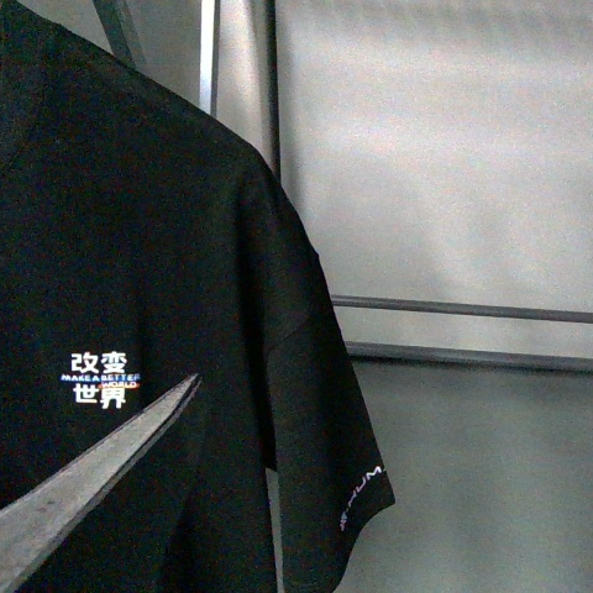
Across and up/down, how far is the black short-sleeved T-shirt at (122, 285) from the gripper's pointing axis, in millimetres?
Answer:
left 160; down 80
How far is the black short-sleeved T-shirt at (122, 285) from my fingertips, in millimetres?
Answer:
268
